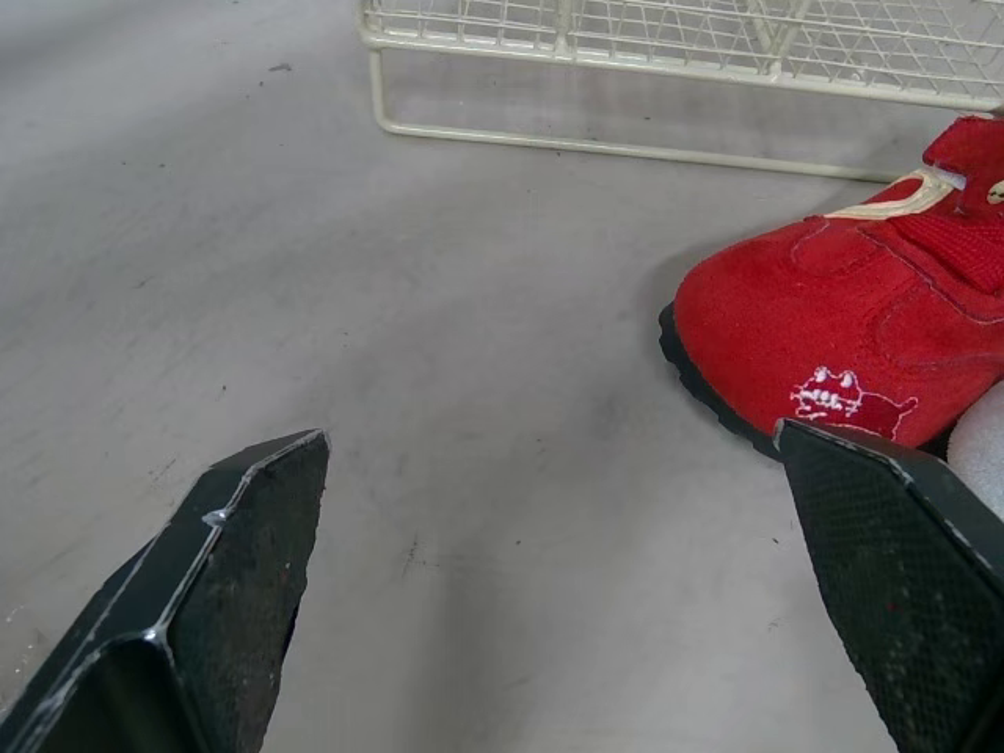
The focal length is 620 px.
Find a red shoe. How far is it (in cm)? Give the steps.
Position in the image: (855, 317)
Edges: (823, 217), (941, 431)
Span in the image = √((941 − 823)² + (431 − 217)²) = 244 px
True span ≈ 6.4 cm
Depth = focal length × true span ÷ span in the image = 620 × 6.4 ÷ 244 = 16.3 cm
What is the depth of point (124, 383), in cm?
15.4
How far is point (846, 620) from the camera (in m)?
0.082
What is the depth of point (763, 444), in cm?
15.5
